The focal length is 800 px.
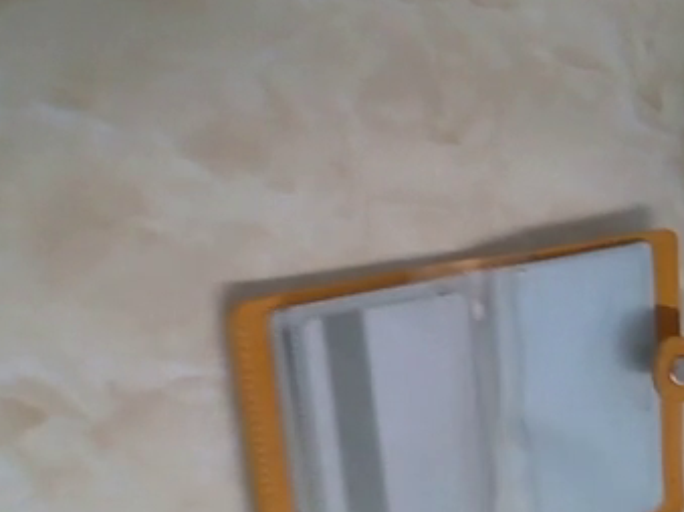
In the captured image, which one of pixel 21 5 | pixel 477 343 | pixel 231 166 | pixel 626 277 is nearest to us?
pixel 21 5

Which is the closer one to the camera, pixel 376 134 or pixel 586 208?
pixel 376 134

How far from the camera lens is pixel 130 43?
0.206 metres

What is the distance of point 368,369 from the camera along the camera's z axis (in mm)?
224

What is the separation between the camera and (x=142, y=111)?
0.680ft

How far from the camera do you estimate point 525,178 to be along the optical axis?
26.1cm

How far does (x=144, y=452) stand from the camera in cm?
20.6

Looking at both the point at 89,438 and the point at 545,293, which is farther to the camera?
the point at 545,293

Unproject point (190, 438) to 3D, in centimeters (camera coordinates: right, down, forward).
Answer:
(-4.1, 5.0, 21.2)

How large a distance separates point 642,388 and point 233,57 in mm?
170

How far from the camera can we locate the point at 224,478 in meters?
0.216

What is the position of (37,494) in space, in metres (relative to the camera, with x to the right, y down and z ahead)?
(-0.077, 0.061, 0.194)

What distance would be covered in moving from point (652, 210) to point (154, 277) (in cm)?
17.8

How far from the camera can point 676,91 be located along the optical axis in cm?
28.9

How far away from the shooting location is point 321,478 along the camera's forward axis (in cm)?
21.7

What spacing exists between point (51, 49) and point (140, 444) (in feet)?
0.336

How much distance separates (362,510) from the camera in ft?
0.727

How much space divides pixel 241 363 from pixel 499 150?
0.108 m

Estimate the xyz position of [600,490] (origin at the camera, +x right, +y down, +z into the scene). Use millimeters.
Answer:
(86, 79, 260)

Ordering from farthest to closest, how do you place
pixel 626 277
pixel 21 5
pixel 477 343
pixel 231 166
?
pixel 626 277
pixel 477 343
pixel 231 166
pixel 21 5

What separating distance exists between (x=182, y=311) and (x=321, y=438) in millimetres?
52

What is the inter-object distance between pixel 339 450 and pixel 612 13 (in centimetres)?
17.3

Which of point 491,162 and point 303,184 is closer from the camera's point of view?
point 303,184
